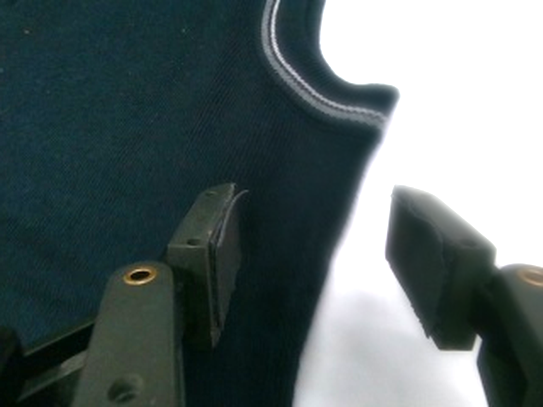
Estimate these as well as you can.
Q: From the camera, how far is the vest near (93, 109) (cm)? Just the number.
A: 17.9
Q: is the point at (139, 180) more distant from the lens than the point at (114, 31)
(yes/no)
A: No.
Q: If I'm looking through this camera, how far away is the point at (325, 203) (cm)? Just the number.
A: 13.8
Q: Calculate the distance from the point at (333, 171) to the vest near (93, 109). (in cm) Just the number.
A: 11.9
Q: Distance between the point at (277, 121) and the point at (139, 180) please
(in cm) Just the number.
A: 6.2
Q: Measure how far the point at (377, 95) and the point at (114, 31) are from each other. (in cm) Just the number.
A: 15.0
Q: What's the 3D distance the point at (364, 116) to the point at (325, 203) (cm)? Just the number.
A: 4.1
